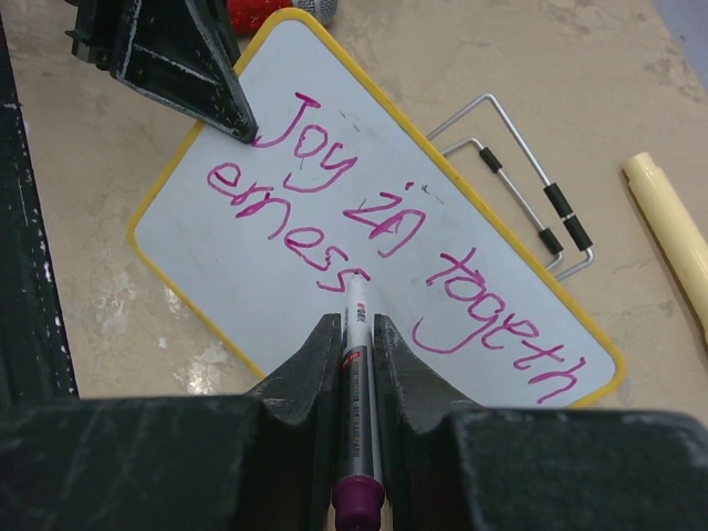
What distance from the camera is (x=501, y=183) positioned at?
43.3 cm

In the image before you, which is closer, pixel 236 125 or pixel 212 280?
pixel 236 125

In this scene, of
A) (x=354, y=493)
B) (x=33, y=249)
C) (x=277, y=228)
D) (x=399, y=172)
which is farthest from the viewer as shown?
(x=33, y=249)

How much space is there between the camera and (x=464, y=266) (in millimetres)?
264

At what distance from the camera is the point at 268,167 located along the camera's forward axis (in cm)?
27.3

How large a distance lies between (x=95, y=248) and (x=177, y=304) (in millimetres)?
88

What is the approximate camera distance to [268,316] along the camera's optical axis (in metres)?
0.308

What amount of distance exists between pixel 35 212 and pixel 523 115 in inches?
18.76

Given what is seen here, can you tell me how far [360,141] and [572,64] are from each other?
1.189 feet

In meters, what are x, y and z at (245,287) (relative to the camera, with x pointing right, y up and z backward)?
(-0.083, -0.010, -0.305)

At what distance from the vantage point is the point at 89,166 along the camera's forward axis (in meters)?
0.393

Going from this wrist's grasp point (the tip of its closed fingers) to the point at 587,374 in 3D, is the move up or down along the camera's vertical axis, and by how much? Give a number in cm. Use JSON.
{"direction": "down", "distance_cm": 4.5}

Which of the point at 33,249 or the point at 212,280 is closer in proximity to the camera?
the point at 212,280

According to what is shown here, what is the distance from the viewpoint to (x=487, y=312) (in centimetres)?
26.9

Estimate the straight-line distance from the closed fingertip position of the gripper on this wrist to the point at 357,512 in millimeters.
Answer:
76

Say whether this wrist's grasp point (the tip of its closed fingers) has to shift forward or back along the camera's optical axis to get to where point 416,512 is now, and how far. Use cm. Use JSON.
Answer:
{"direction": "back", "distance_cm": 9.0}

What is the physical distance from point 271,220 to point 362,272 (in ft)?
0.225

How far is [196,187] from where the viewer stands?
289 millimetres

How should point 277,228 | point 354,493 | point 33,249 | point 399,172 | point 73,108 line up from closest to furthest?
1. point 354,493
2. point 399,172
3. point 277,228
4. point 33,249
5. point 73,108

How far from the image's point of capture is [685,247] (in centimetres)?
40.4

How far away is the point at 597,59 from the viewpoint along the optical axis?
488mm

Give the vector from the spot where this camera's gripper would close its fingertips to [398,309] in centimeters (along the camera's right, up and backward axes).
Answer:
(2.5, -0.6, -13.4)

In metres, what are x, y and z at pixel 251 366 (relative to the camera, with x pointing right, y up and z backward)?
(-0.083, -0.070, -0.323)

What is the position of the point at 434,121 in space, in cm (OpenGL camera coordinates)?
(7.3, 15.5, -44.4)

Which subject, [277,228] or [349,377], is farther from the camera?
[277,228]

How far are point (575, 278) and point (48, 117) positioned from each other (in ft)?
1.705

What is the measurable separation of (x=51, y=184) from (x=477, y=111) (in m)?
0.414
